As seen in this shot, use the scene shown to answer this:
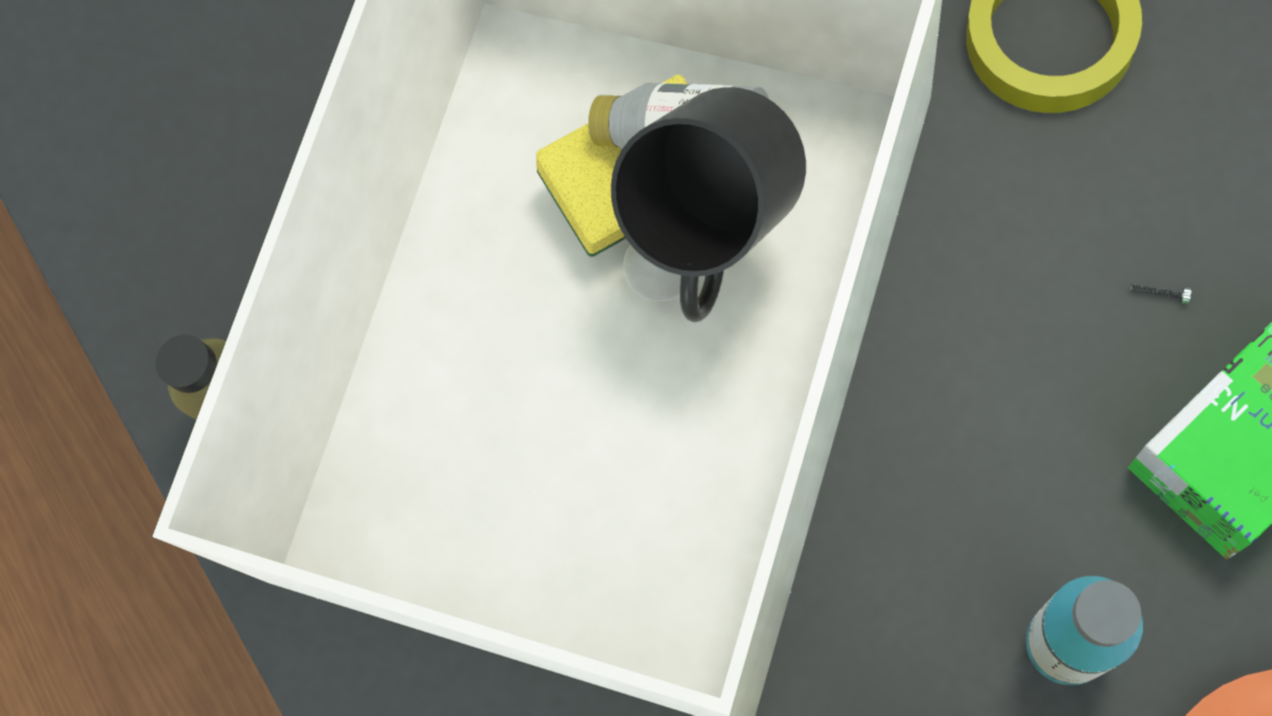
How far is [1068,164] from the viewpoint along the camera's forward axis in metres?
0.977

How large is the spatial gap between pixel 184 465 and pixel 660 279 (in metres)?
0.293

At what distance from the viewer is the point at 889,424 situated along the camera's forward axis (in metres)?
0.948

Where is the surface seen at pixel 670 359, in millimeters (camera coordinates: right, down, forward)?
(21, 1, 972)

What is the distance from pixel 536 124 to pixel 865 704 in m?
0.409

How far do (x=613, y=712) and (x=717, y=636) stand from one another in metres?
0.073

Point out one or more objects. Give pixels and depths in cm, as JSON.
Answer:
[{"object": "bolt", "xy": [1182, 295], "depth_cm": 94.0}]

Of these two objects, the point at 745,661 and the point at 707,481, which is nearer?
the point at 745,661

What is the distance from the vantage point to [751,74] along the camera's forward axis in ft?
3.333

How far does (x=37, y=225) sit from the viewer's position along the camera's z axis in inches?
41.50

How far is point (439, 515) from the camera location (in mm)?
964

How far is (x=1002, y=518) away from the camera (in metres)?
0.925

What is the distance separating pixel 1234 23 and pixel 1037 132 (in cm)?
13.8

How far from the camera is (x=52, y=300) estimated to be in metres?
1.752

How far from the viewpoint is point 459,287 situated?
1.002 metres

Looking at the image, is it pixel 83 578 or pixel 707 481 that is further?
pixel 83 578

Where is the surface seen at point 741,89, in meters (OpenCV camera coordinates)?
(0.057, -0.145, 0.875)

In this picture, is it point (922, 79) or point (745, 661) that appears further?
point (922, 79)
